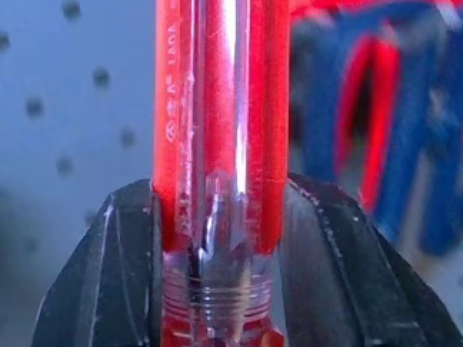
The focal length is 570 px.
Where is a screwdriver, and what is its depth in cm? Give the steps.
Position in the image: (220, 153)
Edges: (153, 168), (286, 170)
Span in the image = √((286 − 153)² + (170 − 168)²) = 133 px
Actual span ≈ 2.3 cm
Depth = focal length × actual span / span in the image = 570 × 2.3 / 133 = 9.9 cm
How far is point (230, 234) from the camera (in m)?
0.09
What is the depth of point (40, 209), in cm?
20.2
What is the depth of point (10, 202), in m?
0.20
